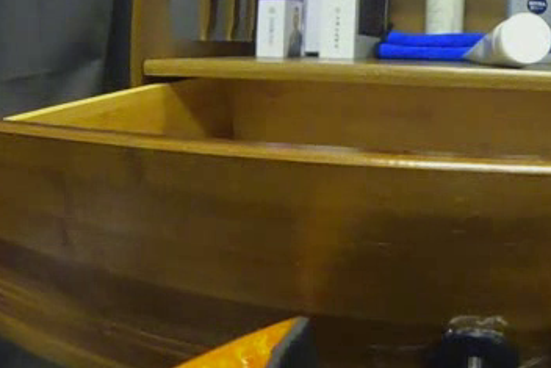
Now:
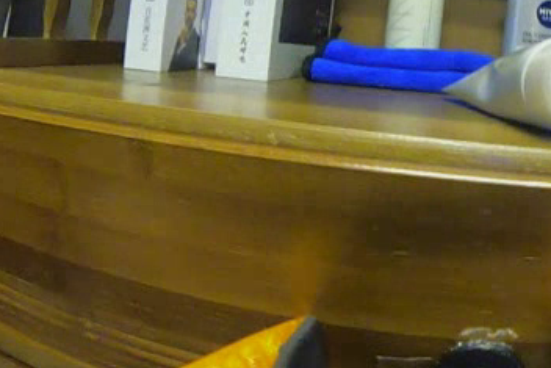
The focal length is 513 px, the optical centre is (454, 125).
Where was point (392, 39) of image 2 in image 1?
[430, 28]
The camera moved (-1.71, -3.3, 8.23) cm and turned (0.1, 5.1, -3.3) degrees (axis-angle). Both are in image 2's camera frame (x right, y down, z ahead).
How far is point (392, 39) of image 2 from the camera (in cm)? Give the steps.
Same point in image 1: (430, 28)
Lens distortion: too large to triangulate
Depth ~ 48.8 cm
